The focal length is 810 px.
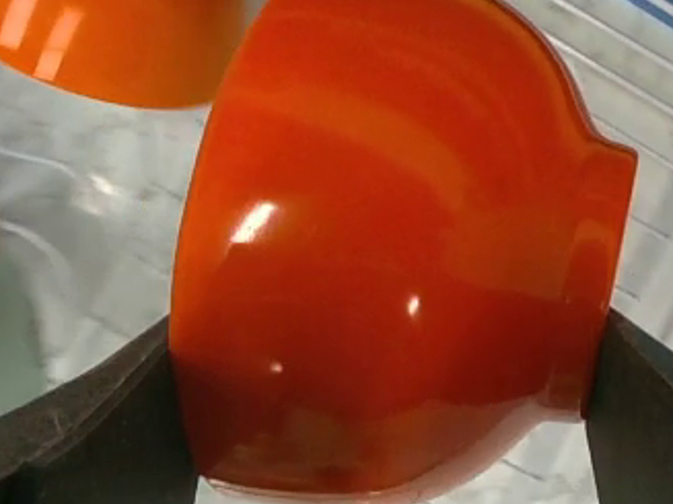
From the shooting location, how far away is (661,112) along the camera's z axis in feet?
1.19

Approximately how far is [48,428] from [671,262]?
0.33 meters

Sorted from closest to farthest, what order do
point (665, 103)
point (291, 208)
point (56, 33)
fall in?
point (291, 208)
point (56, 33)
point (665, 103)

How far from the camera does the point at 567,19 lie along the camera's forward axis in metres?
0.36

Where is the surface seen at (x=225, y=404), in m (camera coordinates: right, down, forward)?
(-0.016, 0.022, 0.118)

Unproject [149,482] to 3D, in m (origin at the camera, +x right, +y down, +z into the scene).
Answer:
(-0.025, 0.031, 0.113)

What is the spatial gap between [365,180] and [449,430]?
0.04 m

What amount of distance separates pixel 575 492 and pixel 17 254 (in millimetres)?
270

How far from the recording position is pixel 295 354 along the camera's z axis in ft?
0.37

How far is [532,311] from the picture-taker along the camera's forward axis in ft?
0.39

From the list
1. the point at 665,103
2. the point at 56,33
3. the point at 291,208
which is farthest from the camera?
the point at 665,103

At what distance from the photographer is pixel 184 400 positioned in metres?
0.13

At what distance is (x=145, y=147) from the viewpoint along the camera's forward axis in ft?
1.19

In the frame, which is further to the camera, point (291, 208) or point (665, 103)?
point (665, 103)

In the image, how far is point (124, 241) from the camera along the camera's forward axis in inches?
14.28

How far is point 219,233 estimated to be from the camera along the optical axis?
0.370 ft

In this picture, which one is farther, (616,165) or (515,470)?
(515,470)

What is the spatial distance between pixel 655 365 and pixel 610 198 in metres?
0.03

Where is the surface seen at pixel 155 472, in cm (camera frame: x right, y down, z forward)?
(-2.5, 3.0, 11.5)

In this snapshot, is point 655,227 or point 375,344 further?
point 655,227

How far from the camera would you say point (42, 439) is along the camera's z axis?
9.1cm

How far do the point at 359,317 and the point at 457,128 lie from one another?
0.03m
